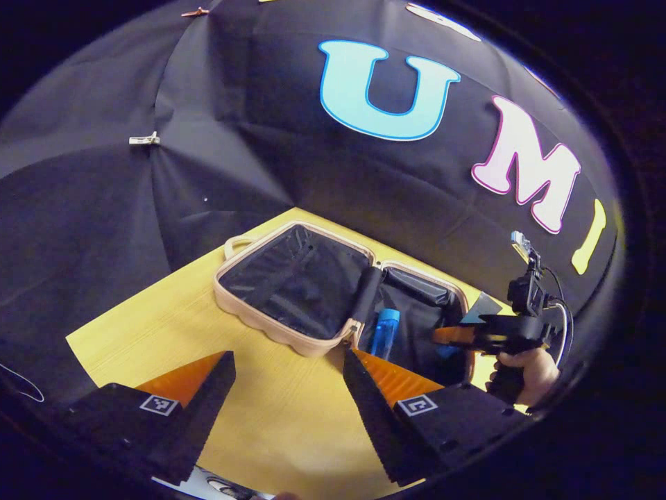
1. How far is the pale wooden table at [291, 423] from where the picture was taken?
20.1 cm.
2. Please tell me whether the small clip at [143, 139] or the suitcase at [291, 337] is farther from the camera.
The small clip.
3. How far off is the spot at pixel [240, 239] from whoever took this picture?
48.2 cm.
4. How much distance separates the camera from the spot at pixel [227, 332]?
29.4 cm.
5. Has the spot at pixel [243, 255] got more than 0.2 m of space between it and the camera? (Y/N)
Y.
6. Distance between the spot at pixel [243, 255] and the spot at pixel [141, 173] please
44.1 cm.
